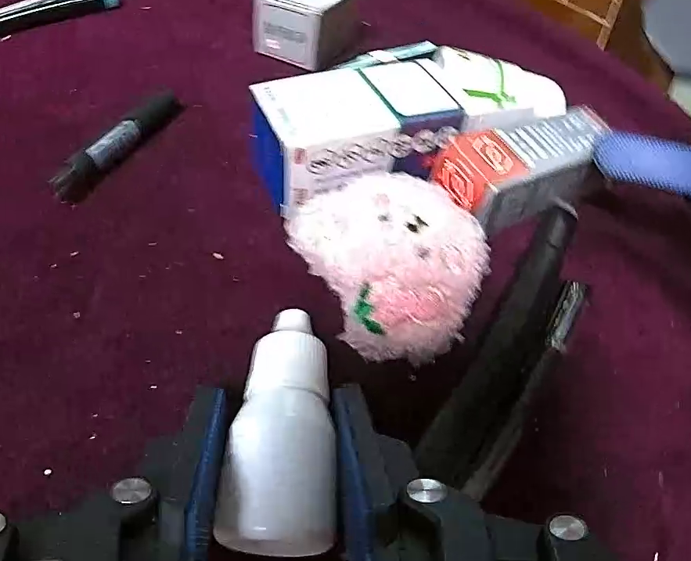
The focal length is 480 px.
Q1. distance camera the surface at (273, 559)
Report lengths in cm.
A1. About 10.6 centimeters.

Q2. distance camera the surface at (379, 339)
Report lengths in cm.
A2. About 13.0 centimeters.

Q3. What's the as-the-crow-flies distance from the surface at (180, 113) to the surface at (143, 484)? Report lengths in cm.
A3. About 16.6 centimeters.

Q4. What's the camera's distance to the surface at (143, 484)? Report lengths in cm.
A4. About 7.3 centimeters.

Q5. Which is further into the scene, the surface at (239, 361) or the surface at (180, 113)?
A5. The surface at (180, 113).

Q6. I'd like the distance from the camera to the surface at (90, 181). Report lengths in cm.
A6. About 16.5 centimeters.

Q7. Need depth of the surface at (160, 303) from the camera. Report lengths in cm.
A7. About 14.2 centimeters.

